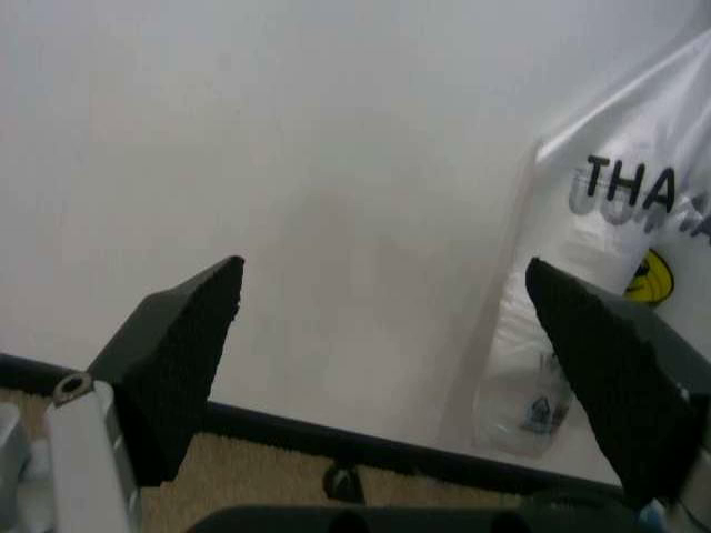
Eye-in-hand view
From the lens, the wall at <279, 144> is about 38.2 centimetres away.
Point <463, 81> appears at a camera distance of 35.0 centimetres.
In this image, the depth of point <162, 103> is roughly 36.8 centimetres.
